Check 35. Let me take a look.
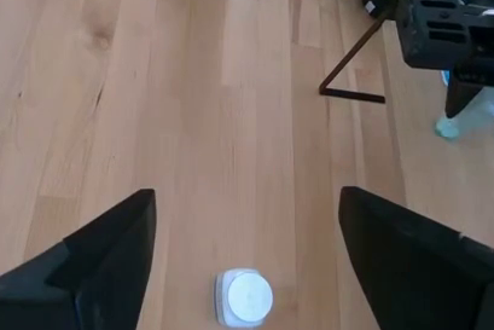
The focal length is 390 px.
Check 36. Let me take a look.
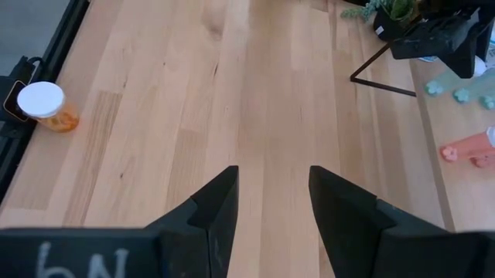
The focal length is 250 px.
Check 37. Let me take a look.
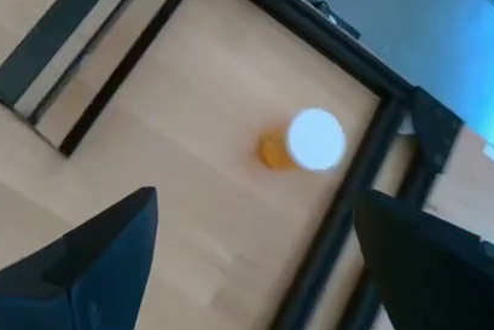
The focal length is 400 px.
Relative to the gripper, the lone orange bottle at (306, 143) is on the right.
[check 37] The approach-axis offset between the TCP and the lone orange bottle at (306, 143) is 16 centimetres.
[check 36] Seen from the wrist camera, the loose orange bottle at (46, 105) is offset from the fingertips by 25 centimetres to the left.
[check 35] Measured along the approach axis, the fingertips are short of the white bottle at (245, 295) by 16 centimetres.
